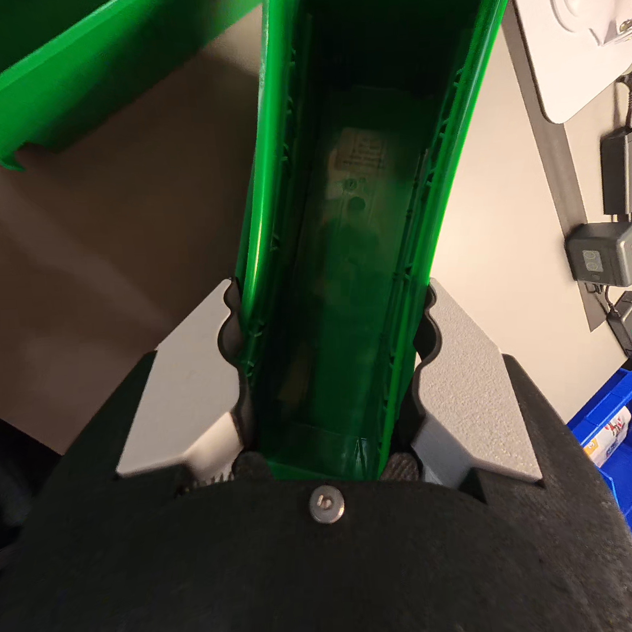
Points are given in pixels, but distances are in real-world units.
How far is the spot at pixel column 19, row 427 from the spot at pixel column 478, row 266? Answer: approximately 46.3 centimetres
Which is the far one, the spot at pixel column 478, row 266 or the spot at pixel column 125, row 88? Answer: the spot at pixel column 478, row 266
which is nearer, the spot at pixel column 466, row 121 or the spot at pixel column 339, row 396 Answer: the spot at pixel column 466, row 121
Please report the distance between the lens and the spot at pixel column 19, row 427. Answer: approximately 24.0 centimetres
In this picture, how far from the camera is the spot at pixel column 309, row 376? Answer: approximately 22.0 centimetres
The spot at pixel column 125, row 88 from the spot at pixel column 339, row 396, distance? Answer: approximately 24.8 centimetres
